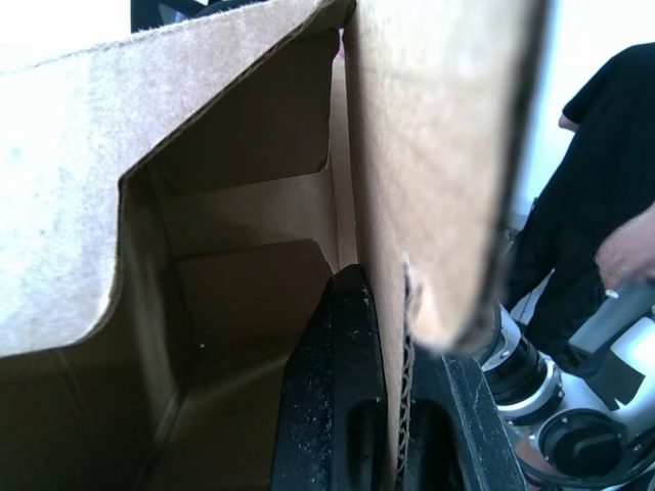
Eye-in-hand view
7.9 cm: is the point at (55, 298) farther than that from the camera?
No.

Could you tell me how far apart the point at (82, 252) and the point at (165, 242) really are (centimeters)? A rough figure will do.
14 cm.

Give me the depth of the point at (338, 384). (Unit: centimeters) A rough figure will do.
6 cm.

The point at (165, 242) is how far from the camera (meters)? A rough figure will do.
0.19 m.

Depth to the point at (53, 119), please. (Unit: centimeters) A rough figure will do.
5 cm.

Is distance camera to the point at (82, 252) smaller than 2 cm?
No.

